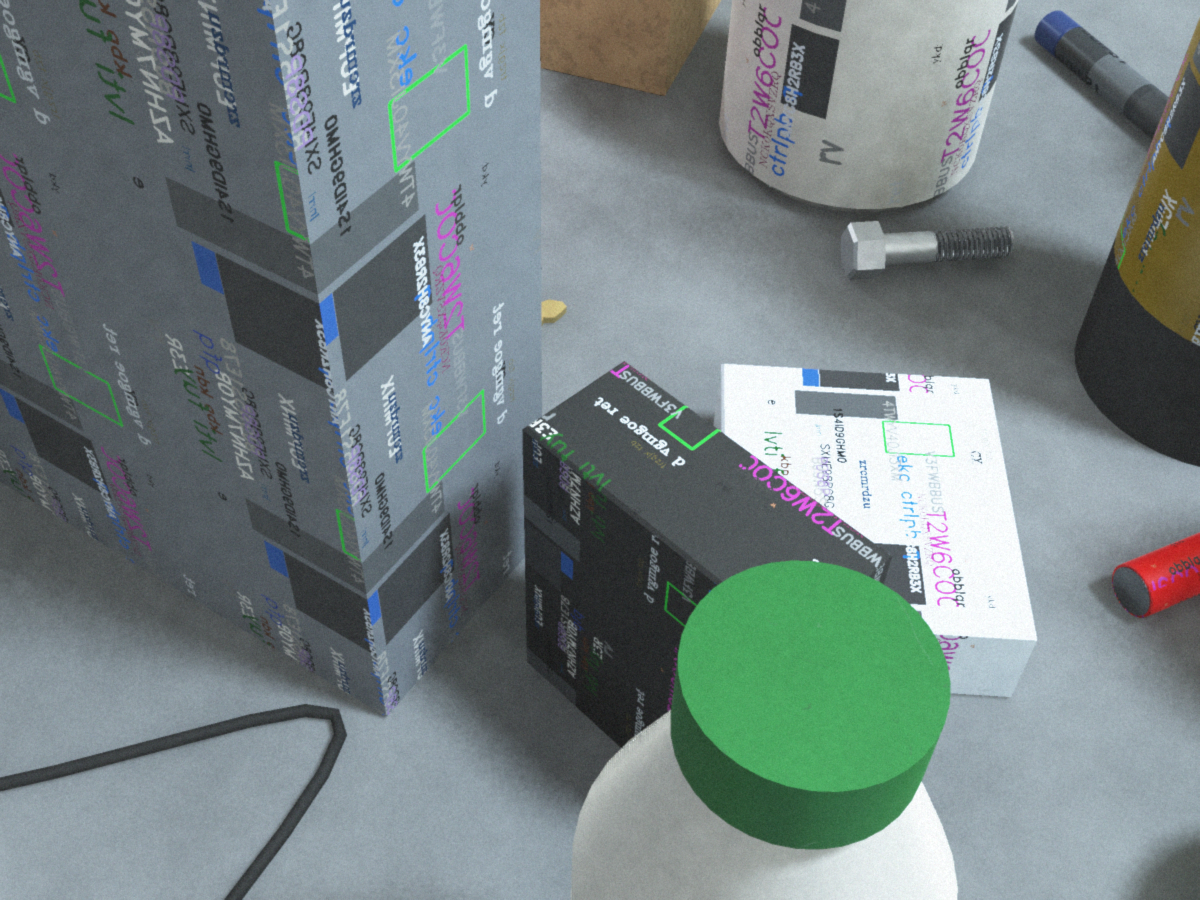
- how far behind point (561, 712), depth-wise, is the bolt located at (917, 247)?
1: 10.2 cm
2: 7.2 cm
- 1
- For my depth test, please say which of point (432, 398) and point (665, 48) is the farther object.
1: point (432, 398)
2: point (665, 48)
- 2
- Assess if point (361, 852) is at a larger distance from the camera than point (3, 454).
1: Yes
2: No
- 2
